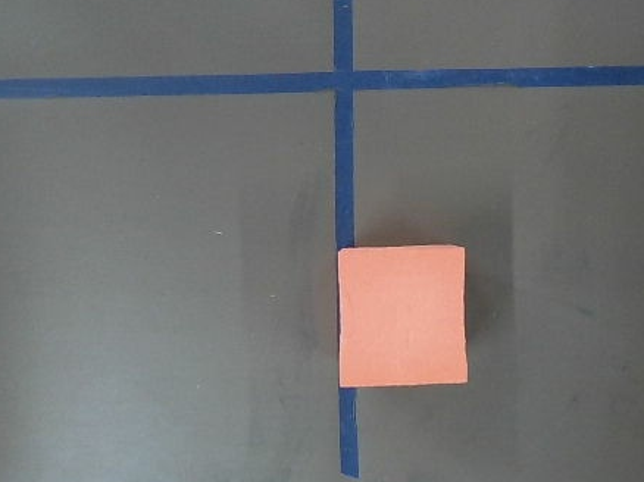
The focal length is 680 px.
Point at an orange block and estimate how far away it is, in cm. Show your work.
Location: (402, 313)
Opposite edges: (400, 247), (403, 384)
Size in pixels = √((403 − 400)² + (384 − 247)²) = 137 px
True size ≈ 6.3 cm
Depth = focal length × true size / size in pixels = 680 × 6.3 / 137 = 31.3 cm
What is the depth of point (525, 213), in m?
0.37
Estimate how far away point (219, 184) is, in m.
0.37
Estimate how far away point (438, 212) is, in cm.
36.7
